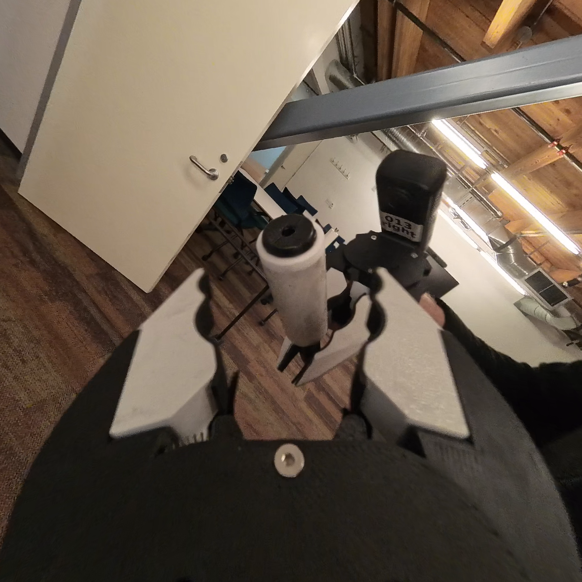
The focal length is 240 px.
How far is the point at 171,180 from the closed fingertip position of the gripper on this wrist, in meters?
1.435

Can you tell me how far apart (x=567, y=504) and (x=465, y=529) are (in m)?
0.307

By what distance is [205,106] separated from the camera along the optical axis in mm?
1151

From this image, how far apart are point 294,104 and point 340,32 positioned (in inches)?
164.47

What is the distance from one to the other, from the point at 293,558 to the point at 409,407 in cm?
4.0

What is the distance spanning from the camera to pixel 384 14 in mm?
2967

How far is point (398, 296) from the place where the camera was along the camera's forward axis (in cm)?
10.4

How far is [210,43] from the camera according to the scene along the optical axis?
105.8cm

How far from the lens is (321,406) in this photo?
2.084 metres

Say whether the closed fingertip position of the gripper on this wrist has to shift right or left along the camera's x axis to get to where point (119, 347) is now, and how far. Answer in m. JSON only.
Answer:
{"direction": "left", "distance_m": 0.056}

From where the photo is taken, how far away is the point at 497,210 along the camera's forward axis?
412.4 cm

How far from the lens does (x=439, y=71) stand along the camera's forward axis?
1013 mm

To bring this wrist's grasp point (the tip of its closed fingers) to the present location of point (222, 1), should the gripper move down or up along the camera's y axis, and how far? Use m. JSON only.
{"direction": "up", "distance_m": 1.171}

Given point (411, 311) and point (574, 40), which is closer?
point (411, 311)

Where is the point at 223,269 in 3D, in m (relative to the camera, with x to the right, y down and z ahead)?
(-0.690, -0.221, 2.486)

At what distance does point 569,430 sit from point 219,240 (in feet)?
9.652

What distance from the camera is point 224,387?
0.077 meters

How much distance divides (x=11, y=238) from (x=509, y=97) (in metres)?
2.376

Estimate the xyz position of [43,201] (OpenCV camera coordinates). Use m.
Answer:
(-1.458, -0.526, 1.439)

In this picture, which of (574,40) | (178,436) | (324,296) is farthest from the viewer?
(574,40)

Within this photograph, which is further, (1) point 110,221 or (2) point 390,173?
(1) point 110,221

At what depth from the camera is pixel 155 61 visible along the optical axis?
1.109 meters

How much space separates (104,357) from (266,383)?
102.5 centimetres

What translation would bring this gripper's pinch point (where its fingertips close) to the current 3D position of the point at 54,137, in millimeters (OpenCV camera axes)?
(-1255, -799, 1141)

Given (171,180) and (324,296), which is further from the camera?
(171,180)

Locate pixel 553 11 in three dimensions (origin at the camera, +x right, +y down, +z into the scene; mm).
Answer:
(2177, -2315, 2022)

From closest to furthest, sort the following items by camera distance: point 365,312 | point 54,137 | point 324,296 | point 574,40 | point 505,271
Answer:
point 324,296 → point 365,312 → point 574,40 → point 54,137 → point 505,271
